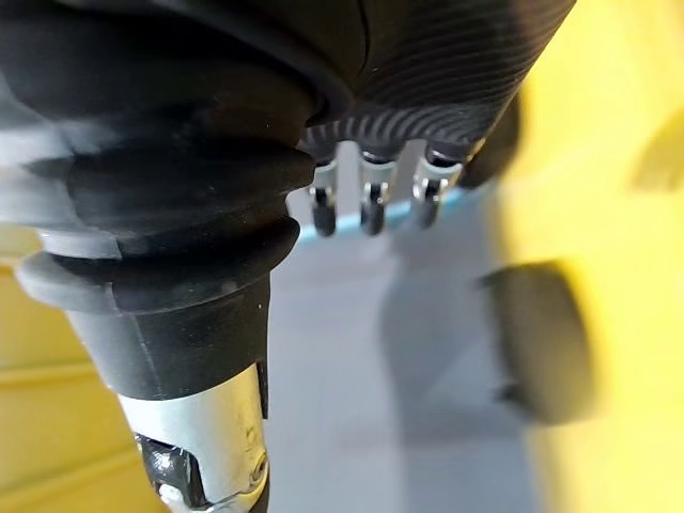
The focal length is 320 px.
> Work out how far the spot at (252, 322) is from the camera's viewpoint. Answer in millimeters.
That's 77 millimeters.
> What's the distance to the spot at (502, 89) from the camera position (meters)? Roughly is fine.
It's roughly 0.08 meters from the lens.
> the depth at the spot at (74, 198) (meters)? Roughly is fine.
It's 0.05 meters away.
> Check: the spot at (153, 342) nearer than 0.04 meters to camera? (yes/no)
no
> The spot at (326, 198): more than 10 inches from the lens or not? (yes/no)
no
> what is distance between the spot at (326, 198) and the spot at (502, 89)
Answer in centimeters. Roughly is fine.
About 11 centimeters.
